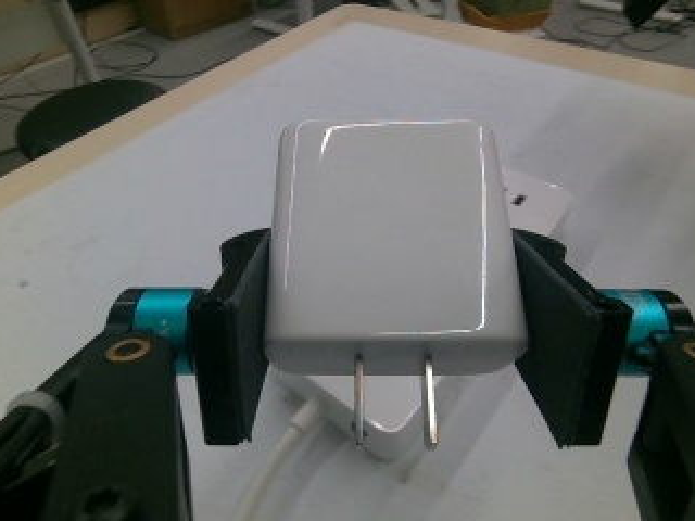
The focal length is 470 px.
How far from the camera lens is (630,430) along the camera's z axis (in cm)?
23.3

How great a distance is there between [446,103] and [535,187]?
192mm

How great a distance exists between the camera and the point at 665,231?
0.339 m

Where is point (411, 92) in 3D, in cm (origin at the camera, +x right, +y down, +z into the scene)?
(6.8, -17.9, 50.0)

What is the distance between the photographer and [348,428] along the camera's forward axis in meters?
0.226

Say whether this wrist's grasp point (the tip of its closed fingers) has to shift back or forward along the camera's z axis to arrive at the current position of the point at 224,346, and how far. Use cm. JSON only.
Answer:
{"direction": "back", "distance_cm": 3.9}

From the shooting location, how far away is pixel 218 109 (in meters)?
0.481

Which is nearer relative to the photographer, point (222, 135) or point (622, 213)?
point (622, 213)

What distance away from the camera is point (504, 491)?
0.702ft

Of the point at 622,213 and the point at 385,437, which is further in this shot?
the point at 622,213

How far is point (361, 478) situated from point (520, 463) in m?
0.076

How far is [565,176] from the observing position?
0.387 meters

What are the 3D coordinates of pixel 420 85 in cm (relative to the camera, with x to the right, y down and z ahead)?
(7.9, -19.0, 51.1)

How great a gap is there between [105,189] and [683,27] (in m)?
3.143

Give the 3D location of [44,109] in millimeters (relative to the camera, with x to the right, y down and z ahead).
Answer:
(-635, -316, 977)

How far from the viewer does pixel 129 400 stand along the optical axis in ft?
0.196

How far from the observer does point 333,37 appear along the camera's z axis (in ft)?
2.021

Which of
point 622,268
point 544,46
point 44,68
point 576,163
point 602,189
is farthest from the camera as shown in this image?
point 44,68

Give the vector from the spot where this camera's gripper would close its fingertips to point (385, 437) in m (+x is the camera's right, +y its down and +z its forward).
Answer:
(0.008, 0.071, 0.095)

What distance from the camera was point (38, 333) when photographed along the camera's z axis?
0.284 m

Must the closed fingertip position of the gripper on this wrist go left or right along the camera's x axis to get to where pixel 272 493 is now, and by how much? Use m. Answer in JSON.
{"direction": "left", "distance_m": 0.044}

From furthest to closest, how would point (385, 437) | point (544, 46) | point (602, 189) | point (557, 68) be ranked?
point (544, 46), point (557, 68), point (602, 189), point (385, 437)

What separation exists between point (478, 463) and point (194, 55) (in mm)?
2606

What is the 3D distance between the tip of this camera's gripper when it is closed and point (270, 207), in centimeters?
26.6

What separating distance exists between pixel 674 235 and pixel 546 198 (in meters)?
0.103

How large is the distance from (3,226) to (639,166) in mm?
514

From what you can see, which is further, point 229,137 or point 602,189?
point 229,137
